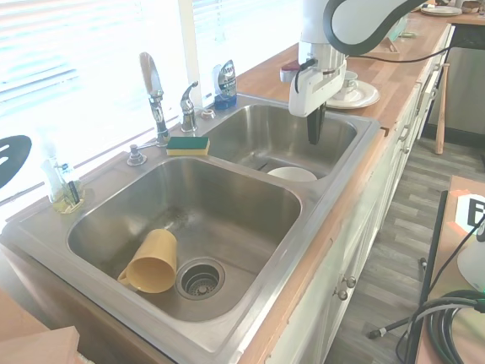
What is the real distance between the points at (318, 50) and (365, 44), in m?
0.131
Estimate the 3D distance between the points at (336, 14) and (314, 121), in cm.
25.7
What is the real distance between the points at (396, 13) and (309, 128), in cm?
31.0
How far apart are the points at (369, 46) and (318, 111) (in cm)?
21.3
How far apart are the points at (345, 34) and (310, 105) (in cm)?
17.1
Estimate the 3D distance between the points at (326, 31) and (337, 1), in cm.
4.7
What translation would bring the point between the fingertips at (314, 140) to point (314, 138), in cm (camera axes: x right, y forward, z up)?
-0.3, -1.4, 0.5
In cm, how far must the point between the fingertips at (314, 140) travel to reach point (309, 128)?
3.6
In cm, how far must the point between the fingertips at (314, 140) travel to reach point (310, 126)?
4.3
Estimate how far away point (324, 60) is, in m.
0.619
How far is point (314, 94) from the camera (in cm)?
63.9
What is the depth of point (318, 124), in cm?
71.8
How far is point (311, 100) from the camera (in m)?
0.636
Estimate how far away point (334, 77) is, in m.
0.708
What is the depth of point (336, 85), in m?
0.722
